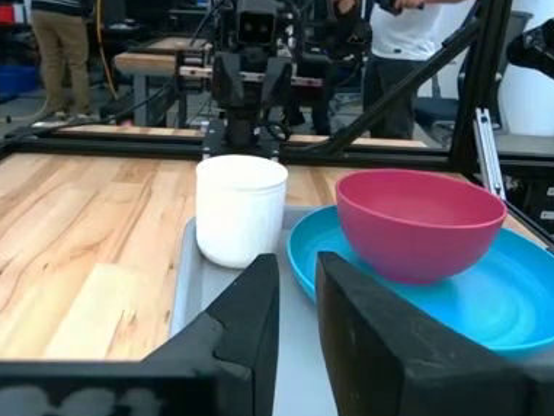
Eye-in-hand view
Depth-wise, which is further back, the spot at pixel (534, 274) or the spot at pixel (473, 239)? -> The spot at pixel (534, 274) is the more distant one.
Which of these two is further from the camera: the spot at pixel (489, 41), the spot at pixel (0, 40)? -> Probably the spot at pixel (0, 40).
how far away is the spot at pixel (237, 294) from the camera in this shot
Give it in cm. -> Roughly 8.2 cm from the viewpoint.
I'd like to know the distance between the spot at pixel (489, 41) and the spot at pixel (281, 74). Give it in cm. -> They're about 38.9 cm apart.
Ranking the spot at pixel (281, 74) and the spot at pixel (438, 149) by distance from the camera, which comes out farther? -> My answer is the spot at pixel (438, 149).
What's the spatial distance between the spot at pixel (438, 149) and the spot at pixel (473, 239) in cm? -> Close to 50.6 cm.
